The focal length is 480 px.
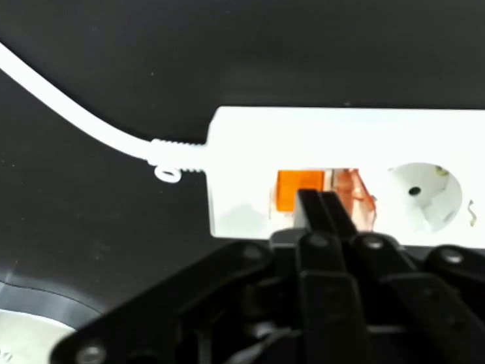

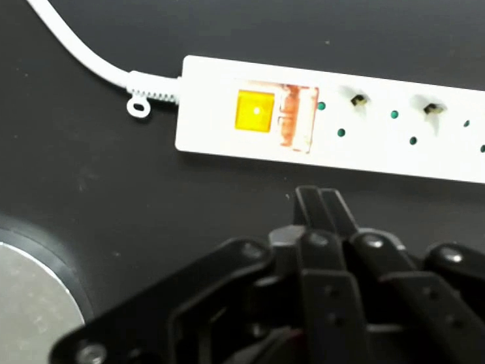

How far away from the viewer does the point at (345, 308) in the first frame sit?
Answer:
9.4 cm
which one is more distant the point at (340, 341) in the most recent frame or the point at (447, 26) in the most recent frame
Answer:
the point at (447, 26) in the most recent frame
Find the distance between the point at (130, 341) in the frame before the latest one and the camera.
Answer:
9.0 cm
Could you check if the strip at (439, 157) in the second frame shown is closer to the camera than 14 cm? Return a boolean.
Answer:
false
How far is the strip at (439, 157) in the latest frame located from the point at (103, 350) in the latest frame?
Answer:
23.5 cm
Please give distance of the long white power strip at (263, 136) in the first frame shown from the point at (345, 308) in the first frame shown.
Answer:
11.4 cm
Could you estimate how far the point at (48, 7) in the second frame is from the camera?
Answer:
26.2 cm
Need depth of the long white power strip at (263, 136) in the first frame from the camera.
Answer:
19.9 cm
